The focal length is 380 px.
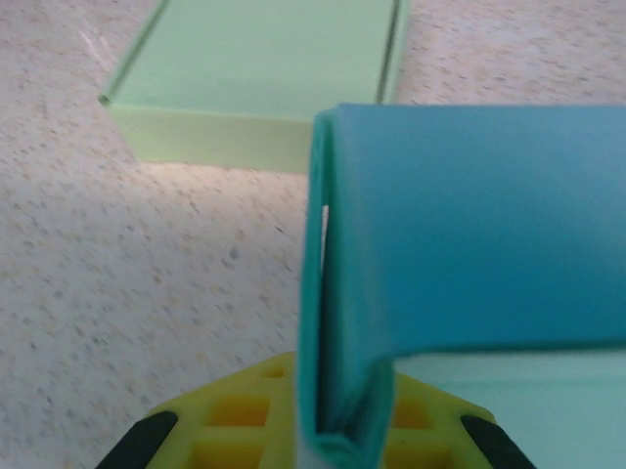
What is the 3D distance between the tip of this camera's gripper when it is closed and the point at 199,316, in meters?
0.107

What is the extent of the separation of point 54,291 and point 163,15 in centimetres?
17.2

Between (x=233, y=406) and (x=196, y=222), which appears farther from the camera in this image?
(x=196, y=222)

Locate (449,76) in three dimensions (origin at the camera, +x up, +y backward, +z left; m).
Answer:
(0.098, -0.235, -0.085)

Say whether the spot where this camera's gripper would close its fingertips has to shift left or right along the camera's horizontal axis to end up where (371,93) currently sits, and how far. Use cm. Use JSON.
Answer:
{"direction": "right", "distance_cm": 2.7}

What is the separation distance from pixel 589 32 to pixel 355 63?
6.48 inches

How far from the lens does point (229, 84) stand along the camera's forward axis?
0.642 ft

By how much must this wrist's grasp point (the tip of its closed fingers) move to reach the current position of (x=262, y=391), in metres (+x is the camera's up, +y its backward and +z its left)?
(0.005, 0.023, 0.011)

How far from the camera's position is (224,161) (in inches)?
8.57

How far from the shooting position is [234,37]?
212mm

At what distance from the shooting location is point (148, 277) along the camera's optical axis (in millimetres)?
196

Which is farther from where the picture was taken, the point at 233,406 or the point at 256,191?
the point at 256,191

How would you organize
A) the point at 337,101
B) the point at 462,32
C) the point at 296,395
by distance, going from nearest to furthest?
the point at 296,395, the point at 337,101, the point at 462,32

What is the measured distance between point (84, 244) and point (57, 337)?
0.167 ft

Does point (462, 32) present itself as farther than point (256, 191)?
Yes

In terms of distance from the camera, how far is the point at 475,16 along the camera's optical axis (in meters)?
0.257

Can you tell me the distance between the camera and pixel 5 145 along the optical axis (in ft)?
0.830

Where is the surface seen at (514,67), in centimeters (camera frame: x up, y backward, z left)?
(10.2, -23.2, -12.4)

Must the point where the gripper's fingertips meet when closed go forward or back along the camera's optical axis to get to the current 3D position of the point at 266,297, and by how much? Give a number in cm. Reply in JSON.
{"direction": "forward", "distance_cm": 9.1}

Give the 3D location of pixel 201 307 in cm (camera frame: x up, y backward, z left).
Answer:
(-3.6, -18.5, 5.4)

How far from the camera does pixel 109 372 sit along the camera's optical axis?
0.176 meters

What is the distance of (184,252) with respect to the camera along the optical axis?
7.88 inches

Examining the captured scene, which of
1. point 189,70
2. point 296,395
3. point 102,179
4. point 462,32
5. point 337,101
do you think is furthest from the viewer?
point 462,32

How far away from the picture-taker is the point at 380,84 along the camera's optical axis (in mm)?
183

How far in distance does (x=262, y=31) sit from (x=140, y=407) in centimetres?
20.1

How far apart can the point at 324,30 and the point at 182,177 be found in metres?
0.115

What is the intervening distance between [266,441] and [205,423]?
0.012 metres
